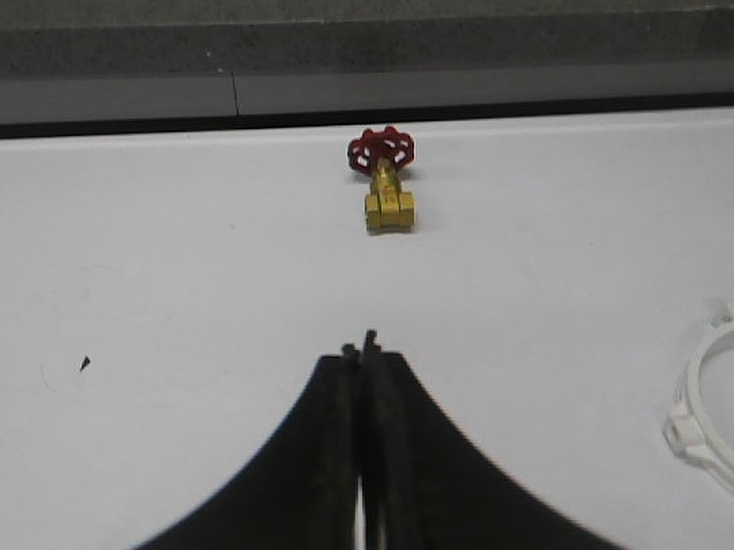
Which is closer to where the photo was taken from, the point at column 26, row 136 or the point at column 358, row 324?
the point at column 358, row 324

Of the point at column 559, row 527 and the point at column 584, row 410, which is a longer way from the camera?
the point at column 584, row 410

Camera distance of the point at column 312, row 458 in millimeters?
85 millimetres

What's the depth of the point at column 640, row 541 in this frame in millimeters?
337 millimetres

